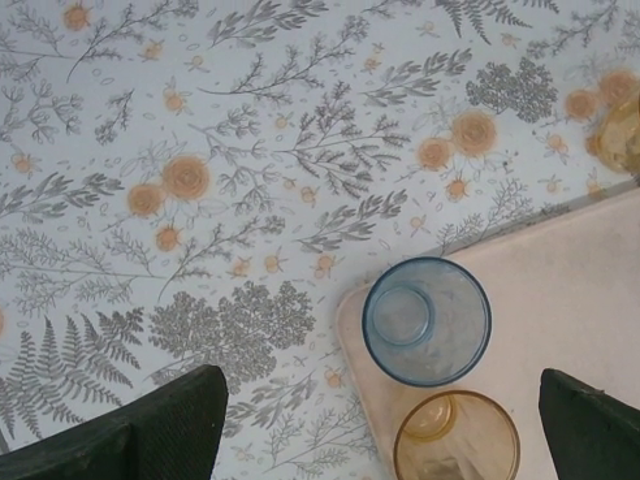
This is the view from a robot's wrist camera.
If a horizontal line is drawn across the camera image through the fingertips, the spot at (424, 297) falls above it.
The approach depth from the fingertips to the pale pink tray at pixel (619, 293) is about 24.5 cm.
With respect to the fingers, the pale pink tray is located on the right.
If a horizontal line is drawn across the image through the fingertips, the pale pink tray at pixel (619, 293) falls above it.
